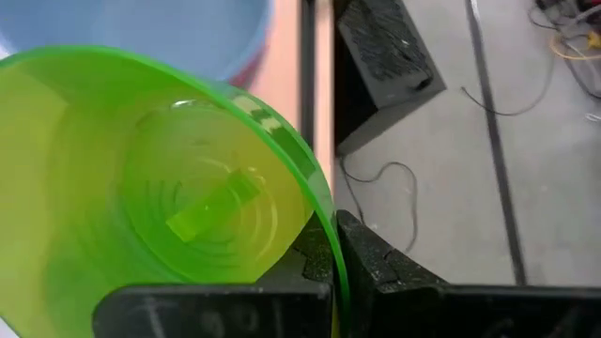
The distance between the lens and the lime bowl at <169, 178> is 5 in.
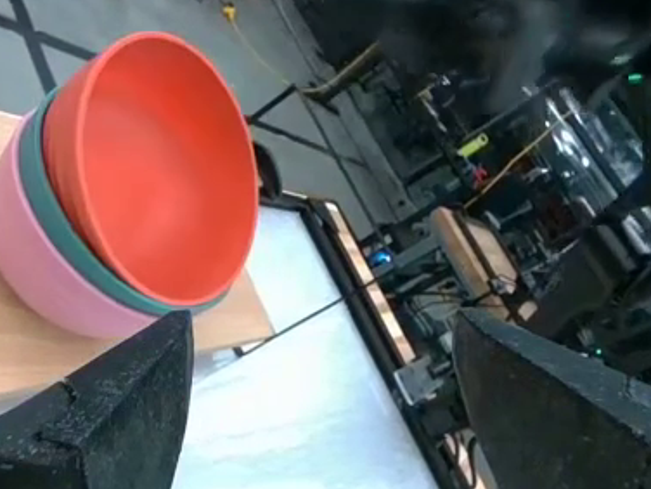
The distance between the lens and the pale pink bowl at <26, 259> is 9 in.
